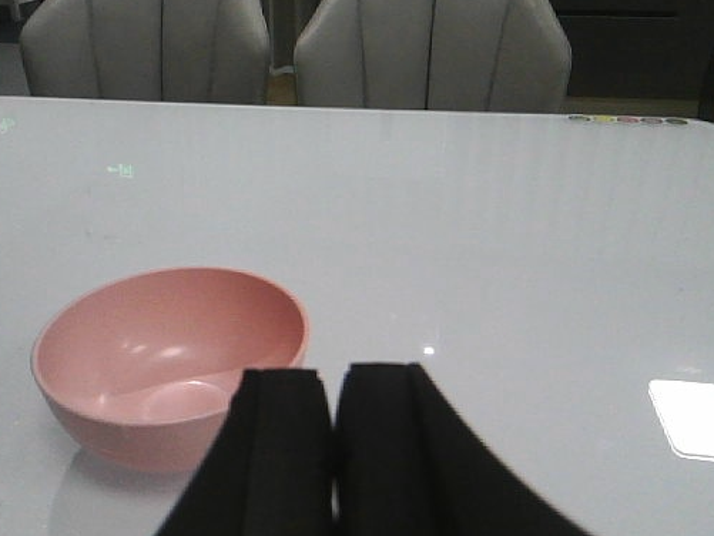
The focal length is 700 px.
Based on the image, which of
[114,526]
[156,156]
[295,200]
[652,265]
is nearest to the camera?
[114,526]

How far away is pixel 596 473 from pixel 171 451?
20.4 cm

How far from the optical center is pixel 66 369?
1.211 feet

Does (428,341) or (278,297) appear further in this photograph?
(428,341)

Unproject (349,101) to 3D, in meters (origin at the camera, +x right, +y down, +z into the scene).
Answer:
(-0.013, -0.302, 1.263)

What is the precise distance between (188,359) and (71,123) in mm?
547

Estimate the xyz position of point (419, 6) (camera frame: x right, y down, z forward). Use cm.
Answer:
(11.4, -47.5, 126.3)

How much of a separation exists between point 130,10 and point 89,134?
0.640 meters

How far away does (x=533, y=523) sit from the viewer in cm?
7.6

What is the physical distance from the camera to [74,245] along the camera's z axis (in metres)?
0.554

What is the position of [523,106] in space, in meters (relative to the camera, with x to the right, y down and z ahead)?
(0.284, -0.276, 1.205)

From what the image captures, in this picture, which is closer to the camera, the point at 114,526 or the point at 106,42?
the point at 114,526

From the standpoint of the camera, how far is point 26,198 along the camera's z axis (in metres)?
0.634

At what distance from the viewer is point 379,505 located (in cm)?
8.5

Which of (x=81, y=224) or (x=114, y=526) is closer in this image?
(x=114, y=526)

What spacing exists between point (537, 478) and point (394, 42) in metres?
1.049

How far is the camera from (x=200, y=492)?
83 millimetres

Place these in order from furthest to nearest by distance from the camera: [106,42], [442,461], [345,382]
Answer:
[106,42] → [345,382] → [442,461]

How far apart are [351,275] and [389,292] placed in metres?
0.037

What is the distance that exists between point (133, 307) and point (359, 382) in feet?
1.041

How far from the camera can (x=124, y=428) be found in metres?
0.289

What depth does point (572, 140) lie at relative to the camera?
79.7 centimetres

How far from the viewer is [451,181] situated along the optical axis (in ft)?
2.262
